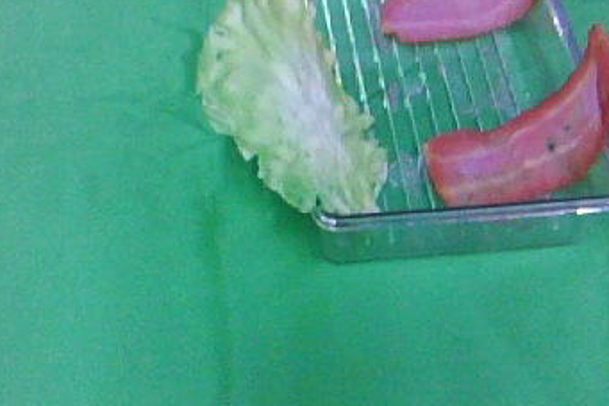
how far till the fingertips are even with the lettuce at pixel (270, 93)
10 inches.
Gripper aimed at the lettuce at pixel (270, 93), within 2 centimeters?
No.
